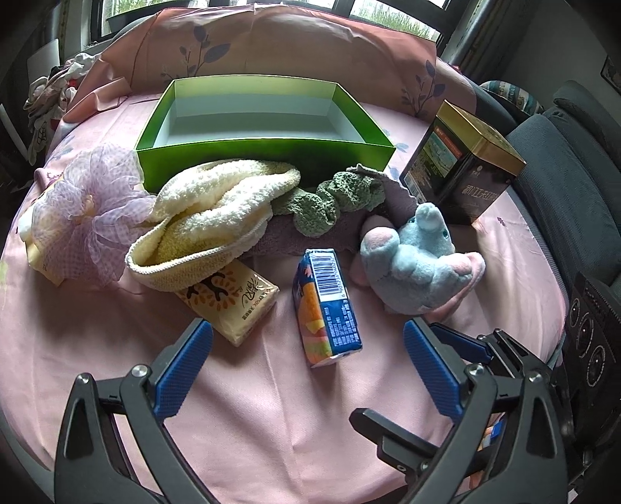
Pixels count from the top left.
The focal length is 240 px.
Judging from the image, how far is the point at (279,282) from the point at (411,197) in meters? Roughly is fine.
0.15 m
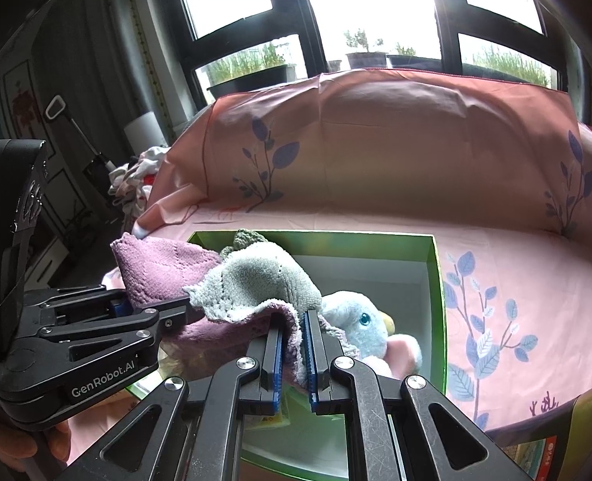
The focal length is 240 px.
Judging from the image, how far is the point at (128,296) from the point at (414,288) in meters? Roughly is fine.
0.26 m
